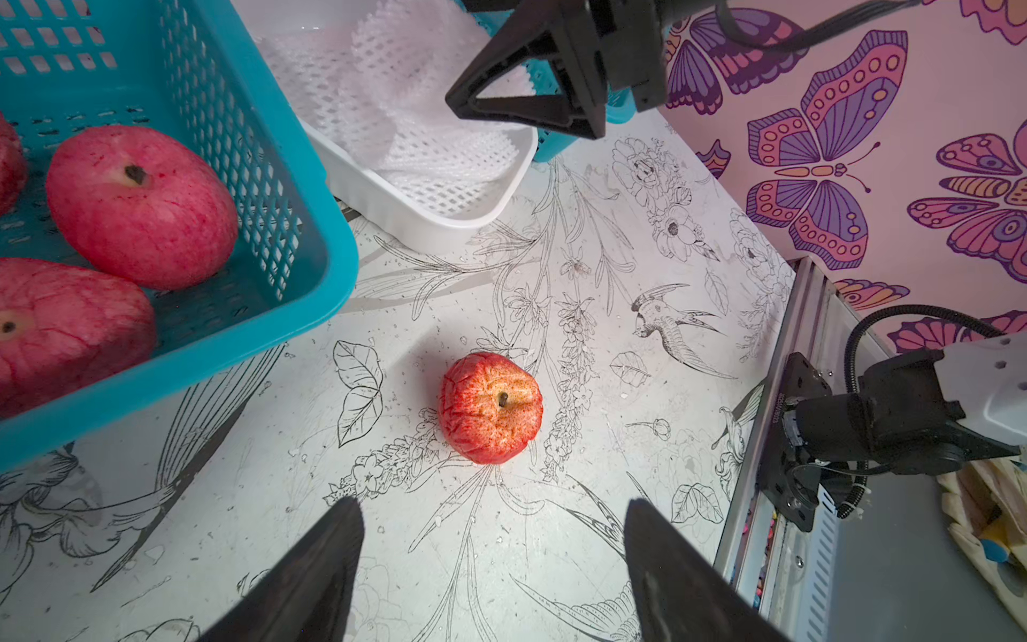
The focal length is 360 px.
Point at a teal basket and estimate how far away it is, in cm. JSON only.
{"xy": [155, 63], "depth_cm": 23.6}
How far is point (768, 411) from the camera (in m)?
0.417
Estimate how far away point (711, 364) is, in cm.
40.4
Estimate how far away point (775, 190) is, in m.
0.564
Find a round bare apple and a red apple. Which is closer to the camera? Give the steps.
Round bare apple: at (490, 397), depth: about 21.8 cm
Red apple: at (140, 204), depth: about 16.7 cm
Comparison: 16.7 < 21.8
Closer to the camera: red apple
